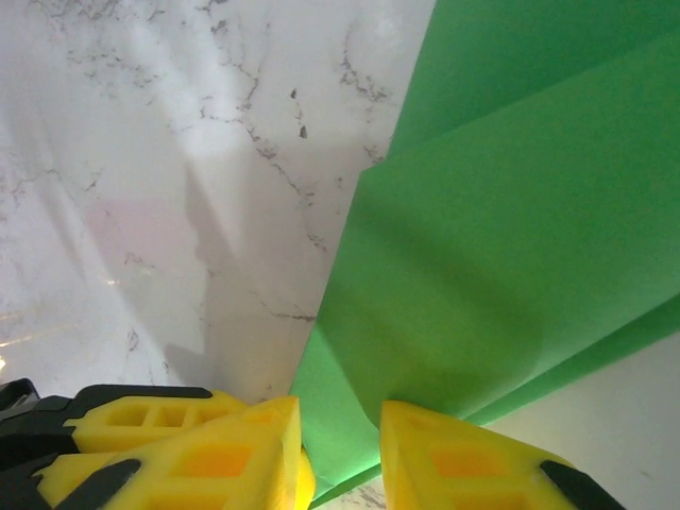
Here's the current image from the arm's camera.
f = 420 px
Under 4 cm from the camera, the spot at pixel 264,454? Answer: no
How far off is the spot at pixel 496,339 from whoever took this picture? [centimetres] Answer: 6.9 cm
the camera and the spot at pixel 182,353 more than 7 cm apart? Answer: yes
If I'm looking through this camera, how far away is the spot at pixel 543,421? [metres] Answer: 0.082 m
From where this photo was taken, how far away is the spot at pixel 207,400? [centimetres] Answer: 13.0 cm
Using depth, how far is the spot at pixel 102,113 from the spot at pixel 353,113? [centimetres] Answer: 12.5 cm
